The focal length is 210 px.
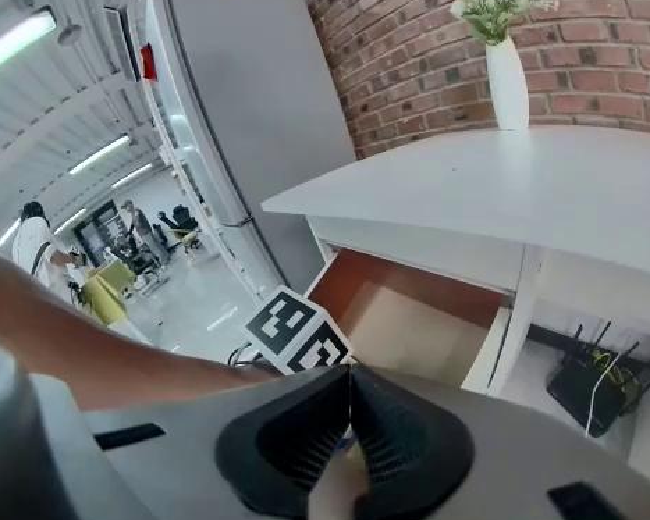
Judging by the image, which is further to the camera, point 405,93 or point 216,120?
point 405,93

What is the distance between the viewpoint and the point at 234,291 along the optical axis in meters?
2.036

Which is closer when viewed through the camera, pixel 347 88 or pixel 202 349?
pixel 347 88

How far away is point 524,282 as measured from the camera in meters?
0.114

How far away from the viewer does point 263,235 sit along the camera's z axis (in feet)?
2.239

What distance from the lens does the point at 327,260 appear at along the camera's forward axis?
40.2 cm

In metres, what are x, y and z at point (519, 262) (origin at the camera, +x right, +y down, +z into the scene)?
(0.134, 0.000, 0.111)

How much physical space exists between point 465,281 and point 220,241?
120.0 cm

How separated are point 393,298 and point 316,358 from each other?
0.746ft

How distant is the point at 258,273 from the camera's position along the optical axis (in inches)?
32.93

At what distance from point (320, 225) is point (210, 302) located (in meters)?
2.107

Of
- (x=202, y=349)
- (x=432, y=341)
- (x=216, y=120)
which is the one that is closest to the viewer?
(x=432, y=341)

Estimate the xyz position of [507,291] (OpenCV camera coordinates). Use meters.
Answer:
(0.151, 0.026, 0.137)

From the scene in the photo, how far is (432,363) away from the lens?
264 millimetres

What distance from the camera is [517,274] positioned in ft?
0.386

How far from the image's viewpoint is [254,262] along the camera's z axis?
758mm

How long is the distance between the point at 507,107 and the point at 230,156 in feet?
2.281
